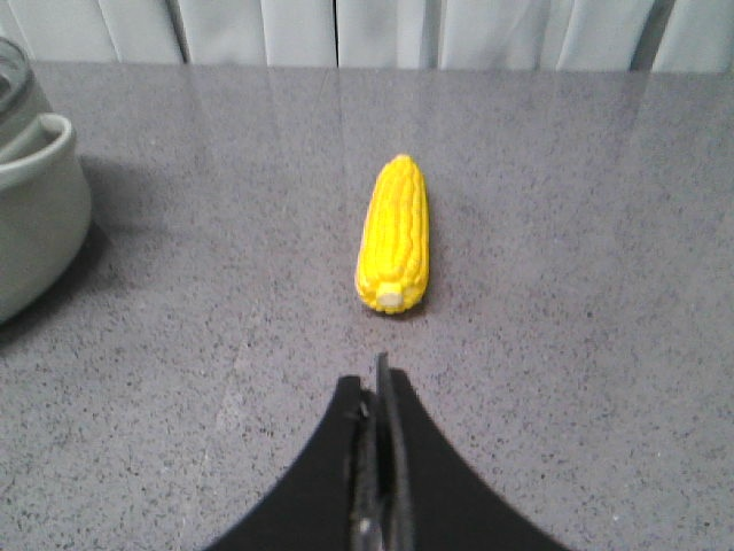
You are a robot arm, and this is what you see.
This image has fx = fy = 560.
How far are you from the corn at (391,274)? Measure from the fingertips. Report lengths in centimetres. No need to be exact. Roughly 26 cm.
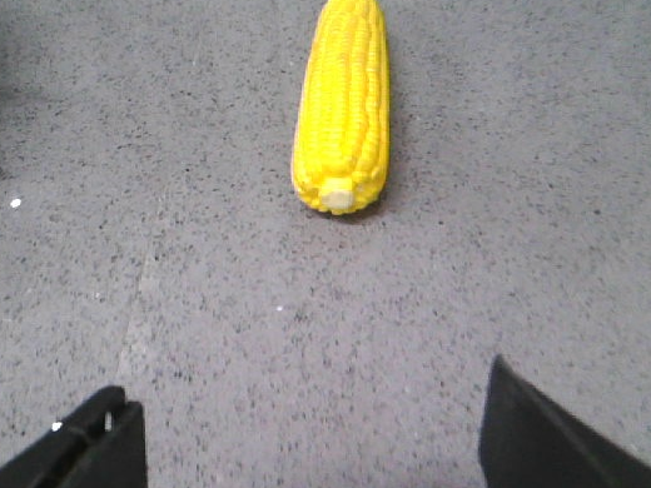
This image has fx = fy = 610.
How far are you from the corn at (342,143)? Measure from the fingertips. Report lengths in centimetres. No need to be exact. Roughly 21 cm.
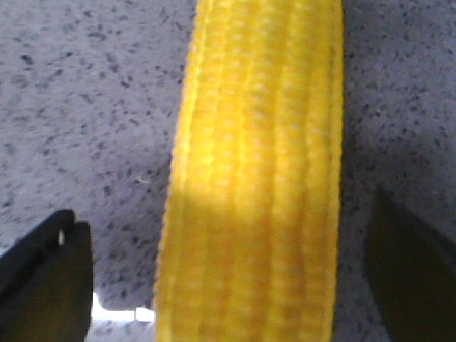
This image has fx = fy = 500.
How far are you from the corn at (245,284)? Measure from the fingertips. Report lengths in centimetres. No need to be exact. Roughly 2 cm.
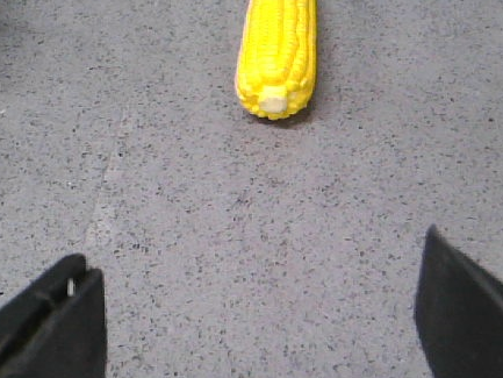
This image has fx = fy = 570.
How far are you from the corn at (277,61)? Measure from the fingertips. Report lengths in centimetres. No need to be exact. Roughly 24 cm.
